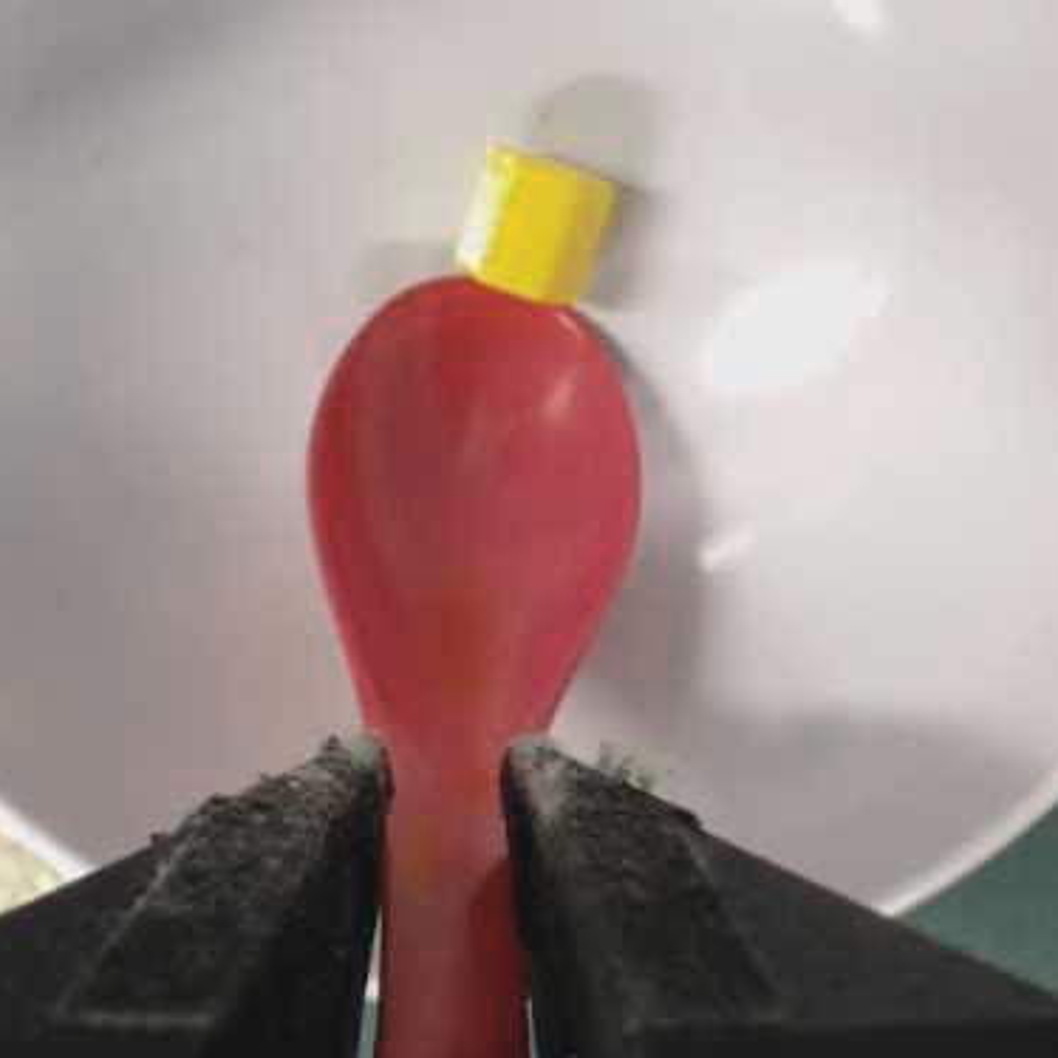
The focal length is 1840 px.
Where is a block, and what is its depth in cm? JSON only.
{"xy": [536, 224], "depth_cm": 20.1}
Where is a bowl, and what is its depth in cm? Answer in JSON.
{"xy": [997, 567], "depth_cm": 19.3}
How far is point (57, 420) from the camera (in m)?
0.20
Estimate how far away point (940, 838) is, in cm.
18.1
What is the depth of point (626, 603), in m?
0.22
